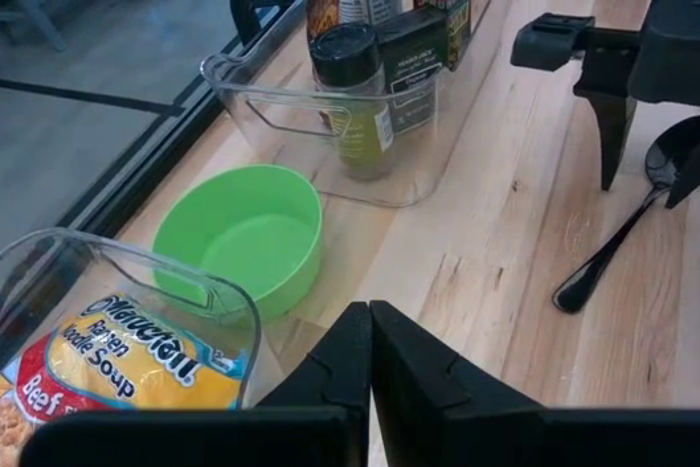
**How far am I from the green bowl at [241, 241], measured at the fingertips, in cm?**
My estimate: 23.9 cm.

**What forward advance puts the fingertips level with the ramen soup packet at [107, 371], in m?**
The ramen soup packet at [107, 371] is 0.055 m ahead.

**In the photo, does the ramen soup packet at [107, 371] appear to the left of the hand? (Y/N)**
Y

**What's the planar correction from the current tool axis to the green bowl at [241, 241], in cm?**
To center the green bowl at [241, 241] on the tool axis, the gripper moves 8.2 cm to the left and 5.8 cm down.

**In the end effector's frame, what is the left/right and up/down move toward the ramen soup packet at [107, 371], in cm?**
To center the ramen soup packet at [107, 371] on the tool axis, the gripper moves 10.7 cm to the left and 5.8 cm down.

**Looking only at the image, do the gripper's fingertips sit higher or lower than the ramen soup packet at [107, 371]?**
In the image, the gripper's fingertips appear higher than the ramen soup packet at [107, 371].

